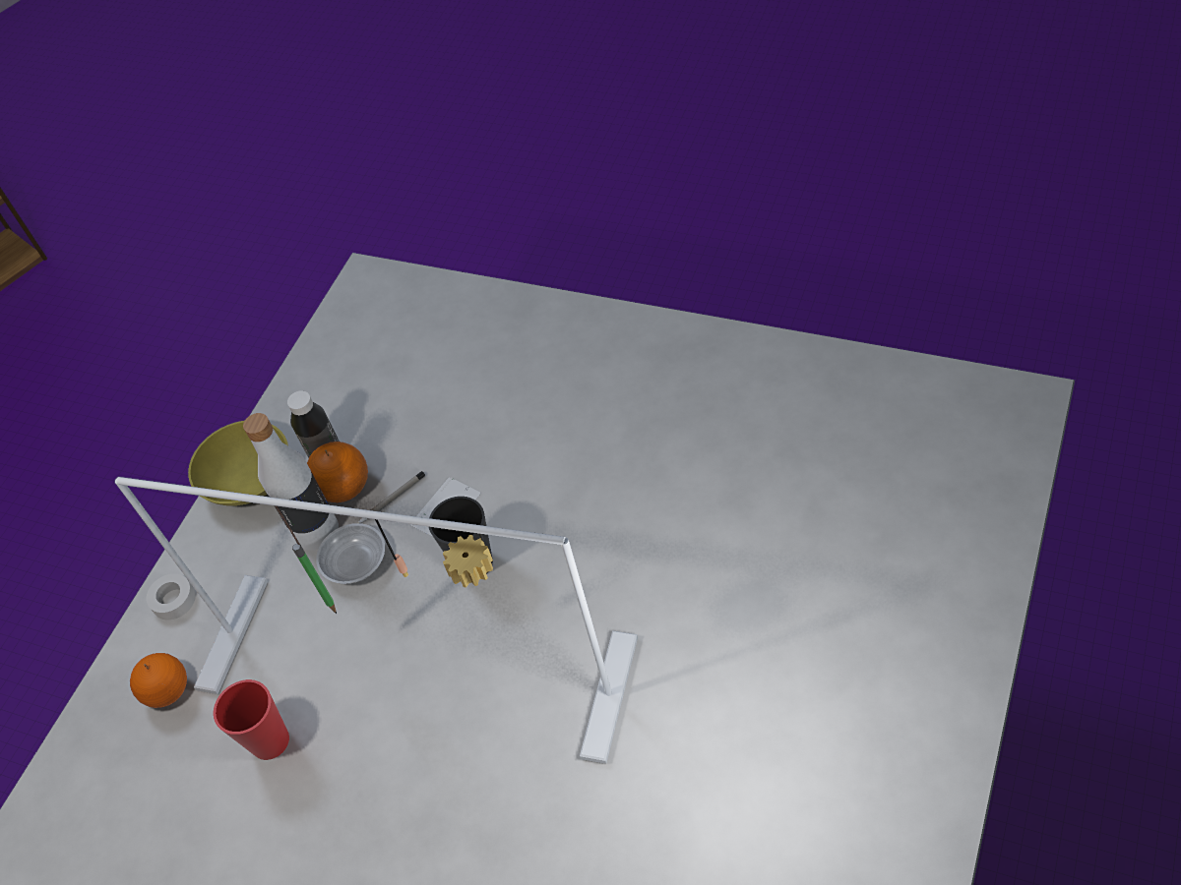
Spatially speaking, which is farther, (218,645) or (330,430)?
(330,430)

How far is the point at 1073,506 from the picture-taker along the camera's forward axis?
2.436 metres

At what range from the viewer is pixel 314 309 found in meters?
3.038

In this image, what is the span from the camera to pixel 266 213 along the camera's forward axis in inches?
128.63

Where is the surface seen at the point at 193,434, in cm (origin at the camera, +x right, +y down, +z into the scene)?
(-87.0, -1.8, 285.7)

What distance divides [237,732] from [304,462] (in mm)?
336

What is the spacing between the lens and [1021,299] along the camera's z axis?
2754 millimetres

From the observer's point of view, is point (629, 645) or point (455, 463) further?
point (455, 463)

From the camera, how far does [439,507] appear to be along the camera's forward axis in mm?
1577

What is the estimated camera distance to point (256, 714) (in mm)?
1520

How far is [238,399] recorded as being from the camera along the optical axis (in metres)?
2.900

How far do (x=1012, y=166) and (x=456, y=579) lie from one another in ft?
7.167

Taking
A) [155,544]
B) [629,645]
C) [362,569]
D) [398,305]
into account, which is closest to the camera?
[629,645]

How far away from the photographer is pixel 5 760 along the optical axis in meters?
2.433

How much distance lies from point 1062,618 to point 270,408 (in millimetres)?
1412

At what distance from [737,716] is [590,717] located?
16.6 centimetres

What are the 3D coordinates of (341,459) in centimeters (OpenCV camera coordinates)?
(-32.1, 2.2, 167.8)
